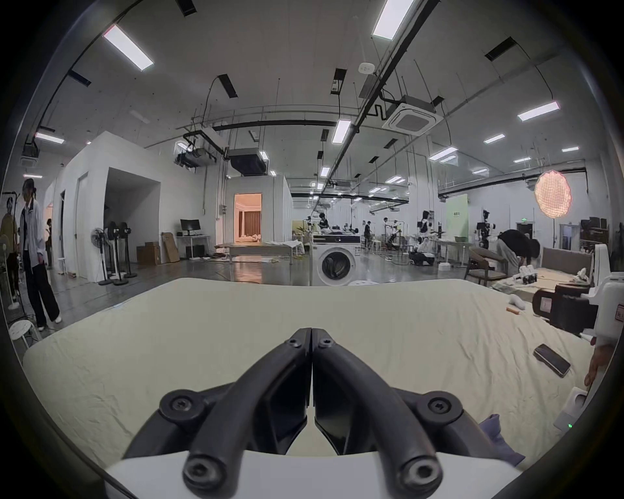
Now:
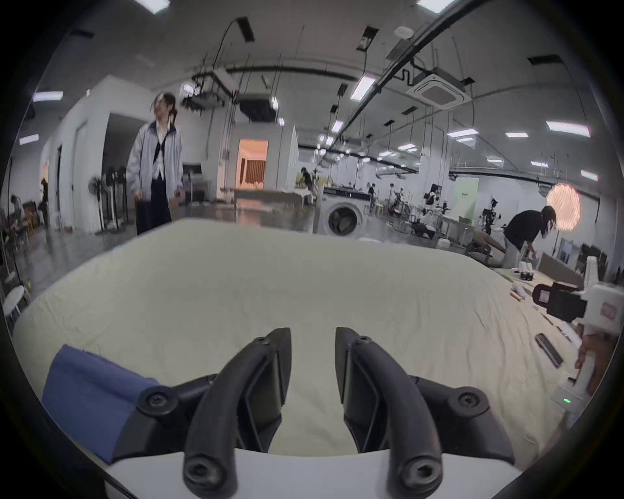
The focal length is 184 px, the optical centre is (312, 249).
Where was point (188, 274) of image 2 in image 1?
[180, 331]
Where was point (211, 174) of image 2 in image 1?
[209, 229]
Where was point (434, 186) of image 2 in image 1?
[425, 213]
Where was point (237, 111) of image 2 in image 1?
[229, 167]
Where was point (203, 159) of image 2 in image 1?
[201, 215]
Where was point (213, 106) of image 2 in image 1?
[206, 163]
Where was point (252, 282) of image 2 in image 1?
[232, 338]
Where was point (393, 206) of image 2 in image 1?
[390, 240]
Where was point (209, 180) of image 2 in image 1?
[208, 235]
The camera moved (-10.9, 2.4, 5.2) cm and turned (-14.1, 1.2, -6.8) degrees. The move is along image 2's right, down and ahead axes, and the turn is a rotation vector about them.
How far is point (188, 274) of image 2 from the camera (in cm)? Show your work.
Same point in image 1: (180, 331)
Lens distortion: too large to triangulate
Depth by eye ≈ 42.7 cm
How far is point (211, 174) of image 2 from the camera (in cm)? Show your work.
Same point in image 1: (209, 229)
Lens distortion: too large to triangulate
Depth by eye ≈ 543.3 cm
